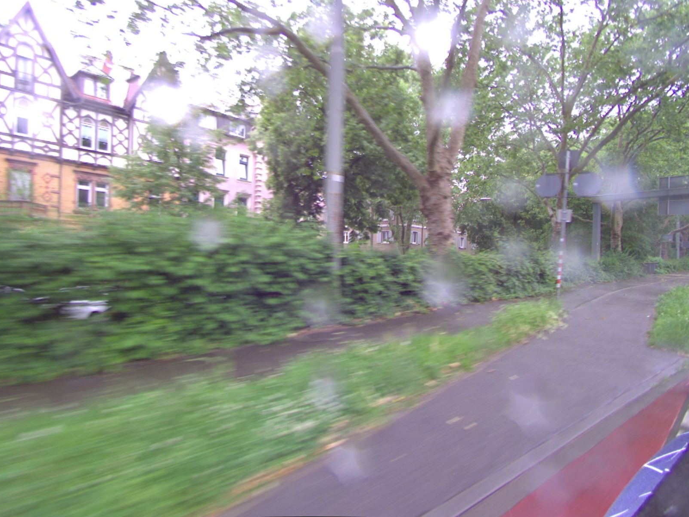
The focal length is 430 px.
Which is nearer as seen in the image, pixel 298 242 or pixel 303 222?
pixel 298 242

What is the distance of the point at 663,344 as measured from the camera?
757 cm

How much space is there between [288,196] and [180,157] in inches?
307

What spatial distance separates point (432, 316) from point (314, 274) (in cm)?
314

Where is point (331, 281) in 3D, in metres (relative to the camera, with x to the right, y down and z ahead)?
(-0.25, 0.43, 8.07)

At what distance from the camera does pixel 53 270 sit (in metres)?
4.69

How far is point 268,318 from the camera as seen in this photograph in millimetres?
6994

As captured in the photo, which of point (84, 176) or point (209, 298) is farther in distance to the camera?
point (84, 176)

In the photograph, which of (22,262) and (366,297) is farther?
(366,297)

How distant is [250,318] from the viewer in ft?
22.0

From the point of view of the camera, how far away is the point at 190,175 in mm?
20004

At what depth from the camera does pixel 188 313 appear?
5996 mm

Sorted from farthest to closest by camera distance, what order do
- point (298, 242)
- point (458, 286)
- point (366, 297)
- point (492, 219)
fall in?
point (492, 219) > point (458, 286) > point (366, 297) > point (298, 242)

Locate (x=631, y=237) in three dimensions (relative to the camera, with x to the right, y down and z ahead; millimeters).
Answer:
(19245, -1397, 30190)

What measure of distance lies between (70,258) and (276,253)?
3.09m

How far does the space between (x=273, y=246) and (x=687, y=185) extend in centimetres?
2412

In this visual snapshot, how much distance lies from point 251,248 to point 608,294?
13.8 meters

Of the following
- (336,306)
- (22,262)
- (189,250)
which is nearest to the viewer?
(22,262)

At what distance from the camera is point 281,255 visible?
6.99m

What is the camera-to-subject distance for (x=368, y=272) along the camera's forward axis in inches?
339

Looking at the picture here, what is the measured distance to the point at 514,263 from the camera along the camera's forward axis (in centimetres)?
1406

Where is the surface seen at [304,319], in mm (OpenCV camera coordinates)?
(-713, 1040, 7588)

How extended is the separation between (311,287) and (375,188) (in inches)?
584
